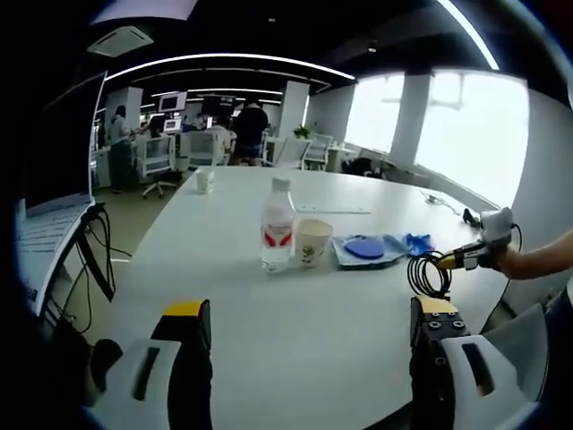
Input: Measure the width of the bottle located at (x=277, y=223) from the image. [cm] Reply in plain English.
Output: A grasp on the bottle located at (x=277, y=223) requires a jaw opening of about 5 cm.
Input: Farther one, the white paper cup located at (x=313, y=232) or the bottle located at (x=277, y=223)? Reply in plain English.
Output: Of the white paper cup located at (x=313, y=232) and the bottle located at (x=277, y=223), the more distant from the viewpoint is the white paper cup.
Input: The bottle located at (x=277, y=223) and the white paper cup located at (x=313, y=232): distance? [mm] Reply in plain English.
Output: The Euclidean distance from the bottle located at (x=277, y=223) to the white paper cup located at (x=313, y=232) measures 85 mm.
